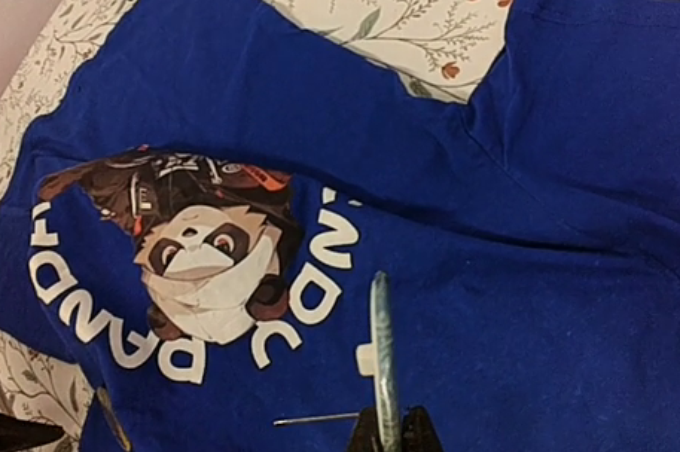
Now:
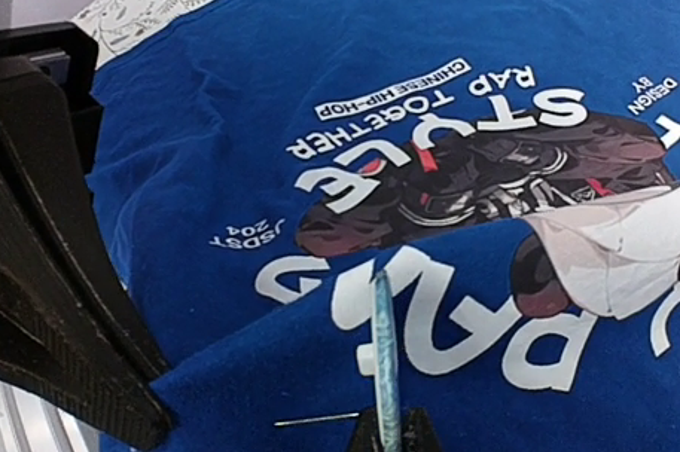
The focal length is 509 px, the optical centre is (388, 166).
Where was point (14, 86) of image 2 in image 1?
moved
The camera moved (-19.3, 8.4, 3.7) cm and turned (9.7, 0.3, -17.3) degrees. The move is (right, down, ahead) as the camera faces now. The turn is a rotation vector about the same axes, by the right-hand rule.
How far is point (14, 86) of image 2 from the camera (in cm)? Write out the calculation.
In image 1: it moved, so can't triangulate
Estimated depth: about 8.8 cm
